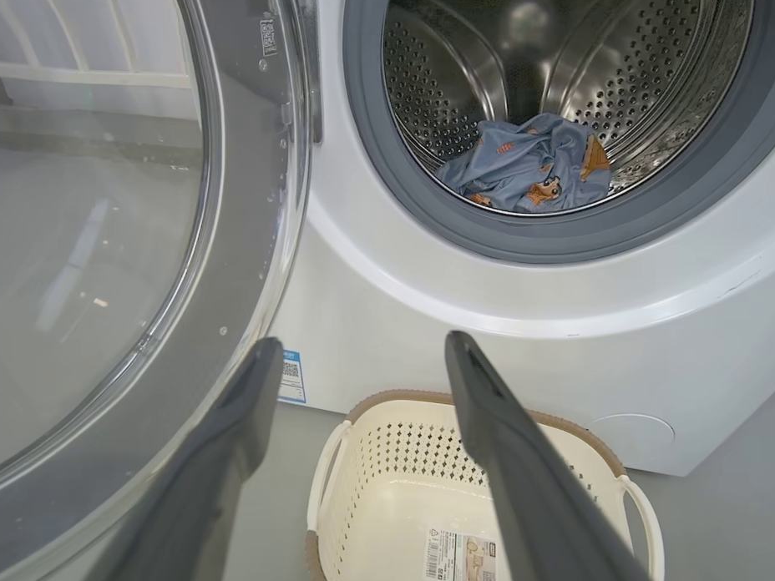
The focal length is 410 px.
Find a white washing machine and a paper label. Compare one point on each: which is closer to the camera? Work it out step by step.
White washing machine: pixel (645, 304), depth ≈ 37.4 cm
Paper label: pixel (460, 554), depth ≈ 44.1 cm
Depths: 37.4 < 44.1
Closer to the camera: white washing machine
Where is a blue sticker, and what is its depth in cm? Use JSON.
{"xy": [293, 391], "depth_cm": 55.3}
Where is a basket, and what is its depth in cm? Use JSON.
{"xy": [400, 506], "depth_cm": 48.3}
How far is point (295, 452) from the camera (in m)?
0.535
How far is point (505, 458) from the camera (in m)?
0.074
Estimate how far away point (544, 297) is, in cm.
39.7
